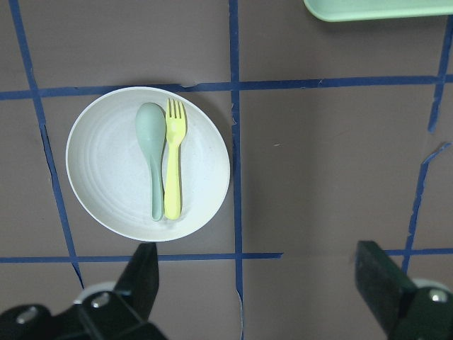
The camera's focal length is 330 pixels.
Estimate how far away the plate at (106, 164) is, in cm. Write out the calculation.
Actual size ≈ 19.8 cm
Opposite edges: (66, 164), (229, 164)
Apparent size = 229 - 66 = 163 px
Depth = focal length · actual size / apparent size = 330 · 19.8 / 163 = 40.1 cm
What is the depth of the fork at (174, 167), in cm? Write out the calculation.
Actual size ≈ 15.3 cm
Opposite edges: (174, 219), (175, 100)
Apparent size = √((175 - 174)² + (219 - 100)²) = 119 px
Depth = focal length · actual size / apparent size = 330 · 15.3 / 119 = 42.4 cm
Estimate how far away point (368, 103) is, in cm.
39.2
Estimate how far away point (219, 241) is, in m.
0.463
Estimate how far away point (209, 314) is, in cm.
50.7
